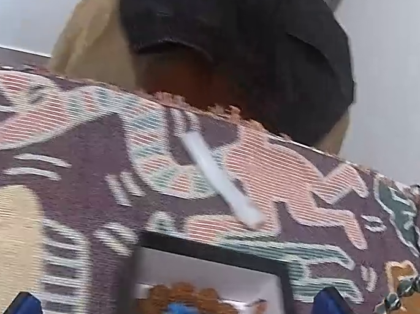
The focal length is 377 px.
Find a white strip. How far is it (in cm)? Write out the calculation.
Location: (221, 183)
Edges: (185, 133), (258, 228)
Apparent size = √((258 - 185)² + (228 - 133)²) = 120 px
Real size ≈ 11.9 cm
Depth = focal length × real size / apparent size = 377 × 11.9 / 120 = 37.4 cm
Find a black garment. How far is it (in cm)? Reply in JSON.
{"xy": [232, 25], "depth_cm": 52.5}
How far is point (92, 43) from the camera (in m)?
0.475
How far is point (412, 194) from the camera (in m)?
0.532
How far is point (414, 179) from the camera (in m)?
1.032
